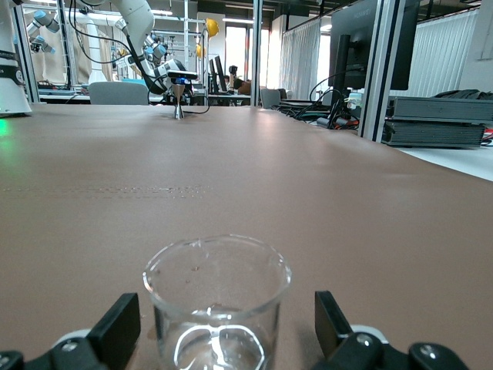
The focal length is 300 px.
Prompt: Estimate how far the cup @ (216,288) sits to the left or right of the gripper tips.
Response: Left: 0.8 cm.

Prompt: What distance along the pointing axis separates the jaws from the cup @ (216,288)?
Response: 1.8 cm.

